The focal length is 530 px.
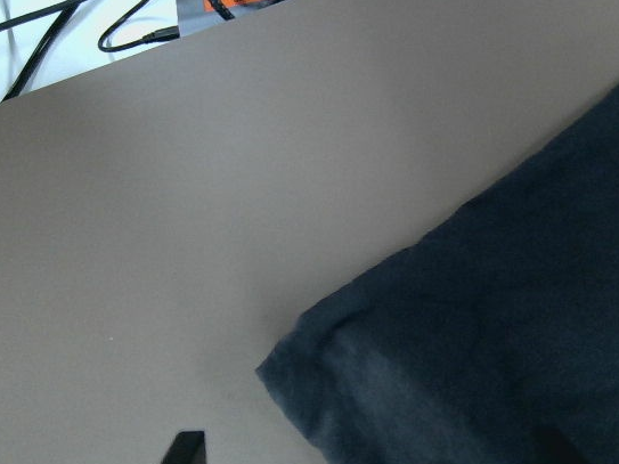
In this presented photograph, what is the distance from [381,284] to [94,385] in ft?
0.463

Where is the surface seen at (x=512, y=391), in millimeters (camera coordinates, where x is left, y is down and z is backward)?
(-87, 68, -223)

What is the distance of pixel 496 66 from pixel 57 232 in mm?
232

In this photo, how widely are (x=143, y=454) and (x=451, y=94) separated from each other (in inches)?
8.59

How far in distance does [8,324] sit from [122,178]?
0.295 ft

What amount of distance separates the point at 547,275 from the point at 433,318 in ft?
0.179

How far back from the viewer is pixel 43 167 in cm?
28.3

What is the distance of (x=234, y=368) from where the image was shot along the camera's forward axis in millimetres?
242

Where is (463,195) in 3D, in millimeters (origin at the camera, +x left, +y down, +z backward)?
(-73, -17, -250)

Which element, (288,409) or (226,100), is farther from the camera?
(226,100)

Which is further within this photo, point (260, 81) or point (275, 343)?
point (260, 81)

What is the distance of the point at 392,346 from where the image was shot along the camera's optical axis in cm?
23.4

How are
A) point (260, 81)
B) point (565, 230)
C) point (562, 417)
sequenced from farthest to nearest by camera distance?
point (260, 81) → point (565, 230) → point (562, 417)

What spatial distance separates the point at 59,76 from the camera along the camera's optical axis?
365 mm

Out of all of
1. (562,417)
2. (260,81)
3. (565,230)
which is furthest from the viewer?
(260,81)

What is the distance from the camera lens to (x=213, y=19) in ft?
1.104

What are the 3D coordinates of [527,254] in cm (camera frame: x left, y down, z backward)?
(-9.9, 1.0, -23.8)

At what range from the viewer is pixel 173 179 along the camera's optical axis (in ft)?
0.902

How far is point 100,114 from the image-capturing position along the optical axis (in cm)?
28.7

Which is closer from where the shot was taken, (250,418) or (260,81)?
(250,418)

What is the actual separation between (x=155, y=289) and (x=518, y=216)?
17.5 cm

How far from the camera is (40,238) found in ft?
0.896

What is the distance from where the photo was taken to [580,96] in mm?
246
